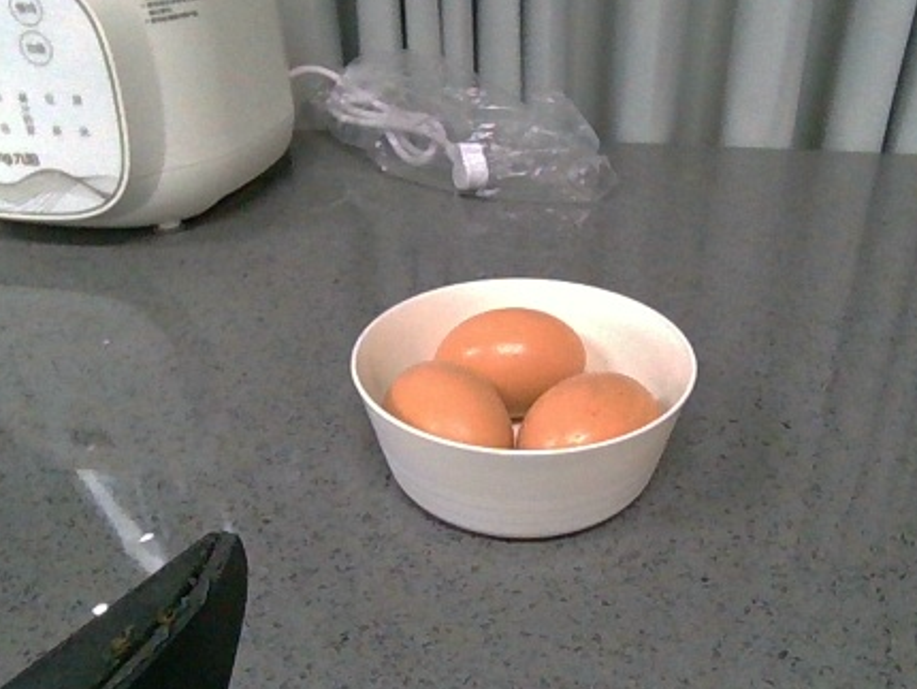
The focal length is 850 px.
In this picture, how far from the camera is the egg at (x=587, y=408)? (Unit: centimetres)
27.0cm.

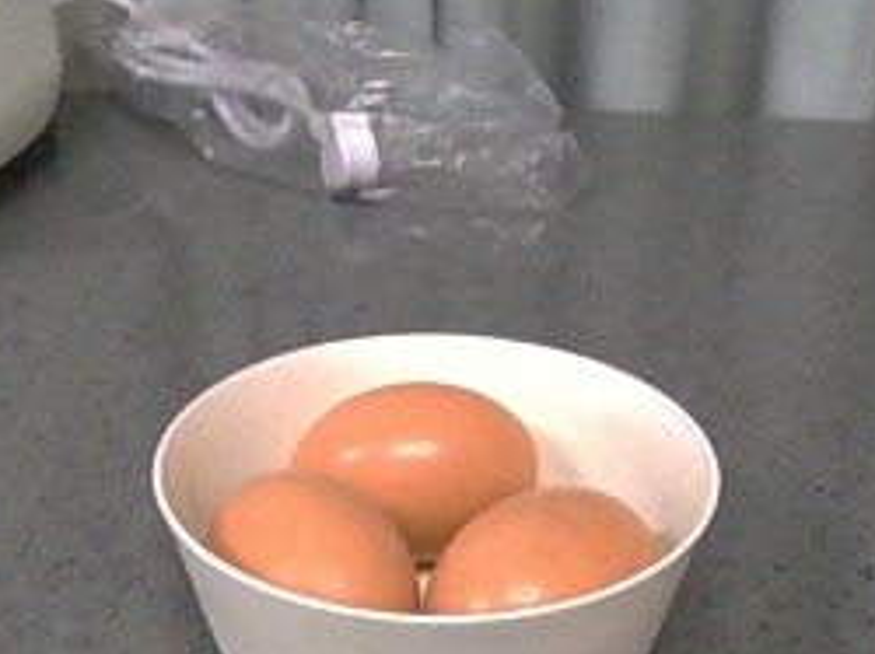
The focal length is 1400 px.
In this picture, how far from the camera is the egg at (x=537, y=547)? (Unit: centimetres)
27.1cm.

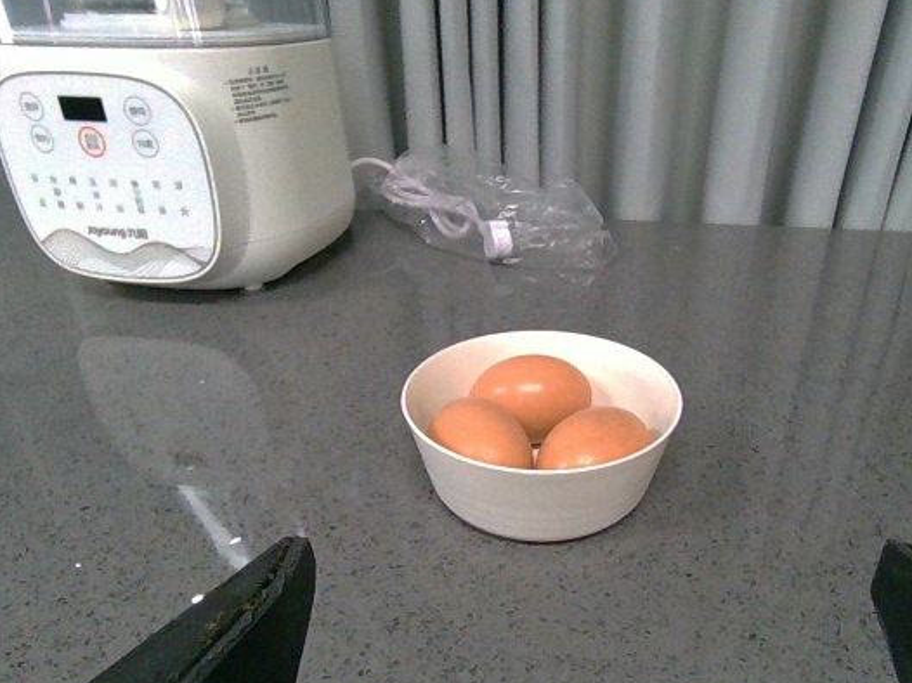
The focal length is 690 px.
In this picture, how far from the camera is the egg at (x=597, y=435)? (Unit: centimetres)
27.0cm.

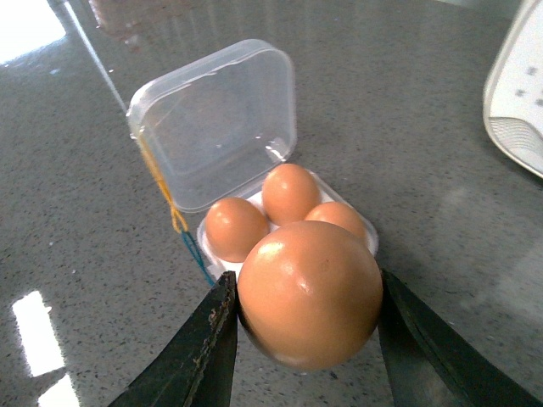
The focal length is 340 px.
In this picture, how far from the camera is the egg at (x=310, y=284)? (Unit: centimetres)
8.2cm.

